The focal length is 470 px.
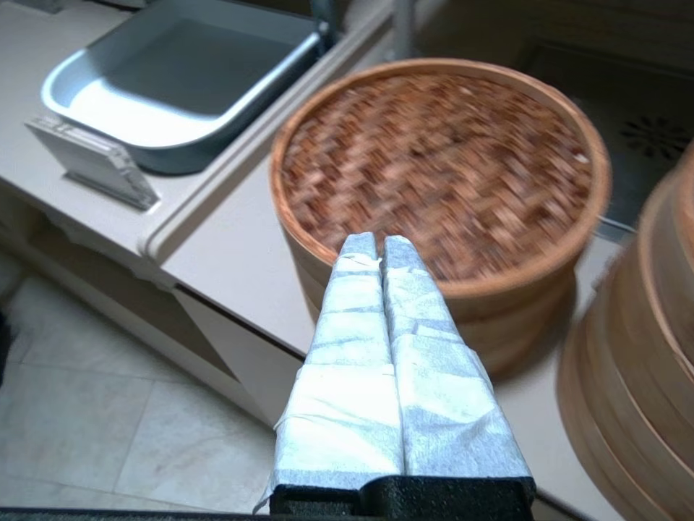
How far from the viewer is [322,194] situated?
382 millimetres

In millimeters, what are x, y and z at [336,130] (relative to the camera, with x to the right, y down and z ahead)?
(-10, -115, 418)

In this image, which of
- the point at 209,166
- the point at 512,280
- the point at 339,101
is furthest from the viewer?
the point at 209,166

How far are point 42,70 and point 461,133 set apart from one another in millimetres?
852

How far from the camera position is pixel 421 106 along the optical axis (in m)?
0.415

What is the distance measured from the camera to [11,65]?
2.933 ft

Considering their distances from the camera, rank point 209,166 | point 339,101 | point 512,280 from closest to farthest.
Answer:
1. point 512,280
2. point 339,101
3. point 209,166

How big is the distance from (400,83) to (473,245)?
19.0 centimetres

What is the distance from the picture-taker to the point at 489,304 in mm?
318

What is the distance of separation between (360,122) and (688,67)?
518mm

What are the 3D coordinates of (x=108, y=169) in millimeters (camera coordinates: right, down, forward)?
(-306, -116, 592)

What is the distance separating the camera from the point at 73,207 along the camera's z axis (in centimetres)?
64.4

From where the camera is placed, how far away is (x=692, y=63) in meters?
0.632

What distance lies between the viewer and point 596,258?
1.610 ft

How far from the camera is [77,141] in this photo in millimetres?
578

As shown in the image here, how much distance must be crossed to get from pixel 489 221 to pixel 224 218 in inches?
14.23

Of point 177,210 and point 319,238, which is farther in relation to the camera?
point 177,210

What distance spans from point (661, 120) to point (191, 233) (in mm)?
608

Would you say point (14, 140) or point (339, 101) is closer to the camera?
point (339, 101)

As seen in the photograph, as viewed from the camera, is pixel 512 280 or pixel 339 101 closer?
pixel 512 280

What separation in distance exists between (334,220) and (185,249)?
0.287m

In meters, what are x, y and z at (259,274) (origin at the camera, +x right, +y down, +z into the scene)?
(-0.102, 0.016, 0.541)

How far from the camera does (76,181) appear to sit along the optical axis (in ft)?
2.205
